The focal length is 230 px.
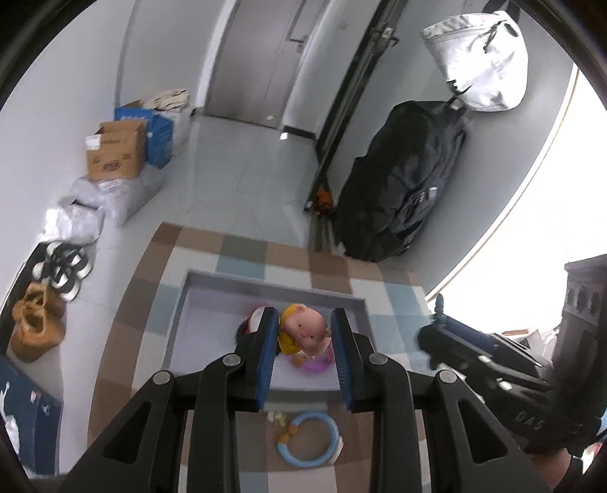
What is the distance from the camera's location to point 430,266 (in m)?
0.50

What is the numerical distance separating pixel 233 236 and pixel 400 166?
362 mm

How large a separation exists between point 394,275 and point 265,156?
59.51 inches

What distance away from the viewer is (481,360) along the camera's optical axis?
0.09 metres

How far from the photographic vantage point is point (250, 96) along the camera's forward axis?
189.3cm

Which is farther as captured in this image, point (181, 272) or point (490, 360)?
point (181, 272)

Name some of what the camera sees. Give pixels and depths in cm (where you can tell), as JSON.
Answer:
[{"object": "grey box", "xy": [197, 283], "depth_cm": 20.4}, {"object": "pig-face charm", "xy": [305, 328], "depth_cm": 11.3}, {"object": "blue ring", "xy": [308, 440]}, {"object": "checked cloth", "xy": [197, 247], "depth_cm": 29.0}]

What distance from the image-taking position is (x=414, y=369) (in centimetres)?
26.1

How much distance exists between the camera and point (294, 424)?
0.579ft

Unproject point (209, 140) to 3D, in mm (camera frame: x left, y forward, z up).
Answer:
(715, 1526, 903)

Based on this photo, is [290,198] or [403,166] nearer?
[403,166]

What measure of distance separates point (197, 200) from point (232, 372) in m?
1.11

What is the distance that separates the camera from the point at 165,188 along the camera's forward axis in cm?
99.5

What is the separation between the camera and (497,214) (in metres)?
0.33

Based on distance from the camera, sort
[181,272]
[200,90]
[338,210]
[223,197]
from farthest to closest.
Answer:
1. [200,90]
2. [223,197]
3. [338,210]
4. [181,272]

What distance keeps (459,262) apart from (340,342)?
45.2cm

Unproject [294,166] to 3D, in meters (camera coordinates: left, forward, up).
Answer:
(0.057, 1.630, 0.681)

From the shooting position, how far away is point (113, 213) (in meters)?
0.69
